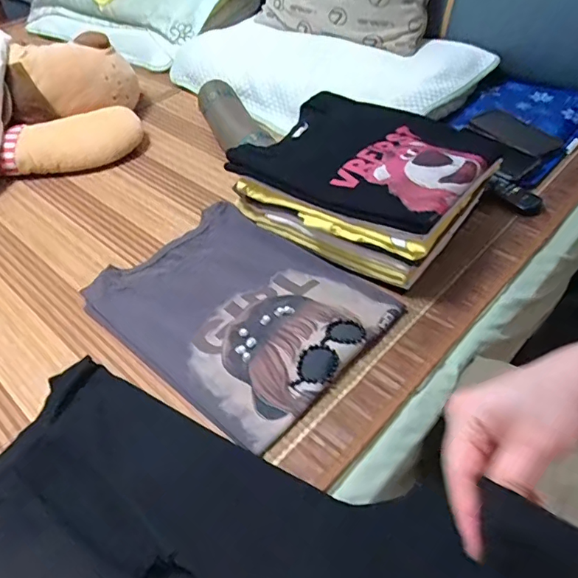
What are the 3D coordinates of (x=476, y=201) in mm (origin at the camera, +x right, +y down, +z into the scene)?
(311, -145, 810)

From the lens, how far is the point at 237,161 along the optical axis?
0.748 metres

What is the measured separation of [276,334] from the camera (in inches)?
24.06

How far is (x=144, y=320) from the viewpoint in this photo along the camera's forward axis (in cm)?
66.0

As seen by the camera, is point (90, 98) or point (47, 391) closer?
point (47, 391)

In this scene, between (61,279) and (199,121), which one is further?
(199,121)

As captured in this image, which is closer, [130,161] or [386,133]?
[386,133]

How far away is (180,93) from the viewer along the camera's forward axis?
47.67 inches

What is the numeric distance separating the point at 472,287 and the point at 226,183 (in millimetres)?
482

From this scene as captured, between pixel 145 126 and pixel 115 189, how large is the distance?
0.249 metres

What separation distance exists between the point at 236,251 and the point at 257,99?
52.6cm

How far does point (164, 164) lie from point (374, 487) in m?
0.758

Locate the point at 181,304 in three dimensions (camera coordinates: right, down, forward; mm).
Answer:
(-148, 21, 674)

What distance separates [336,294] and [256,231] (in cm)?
18.8

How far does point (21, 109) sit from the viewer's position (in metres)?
1.001

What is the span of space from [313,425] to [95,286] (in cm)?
37.5

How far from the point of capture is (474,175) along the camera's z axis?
0.661m

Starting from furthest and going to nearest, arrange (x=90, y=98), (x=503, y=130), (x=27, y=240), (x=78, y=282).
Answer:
(x=90, y=98) > (x=503, y=130) > (x=27, y=240) > (x=78, y=282)

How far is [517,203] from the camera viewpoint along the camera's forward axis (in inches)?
31.73

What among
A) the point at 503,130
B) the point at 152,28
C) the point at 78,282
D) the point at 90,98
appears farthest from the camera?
the point at 152,28

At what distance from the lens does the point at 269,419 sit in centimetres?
54.5

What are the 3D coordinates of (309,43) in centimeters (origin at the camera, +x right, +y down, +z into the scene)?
(5.1, -62.2, 123.9)

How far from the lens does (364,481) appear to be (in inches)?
19.78
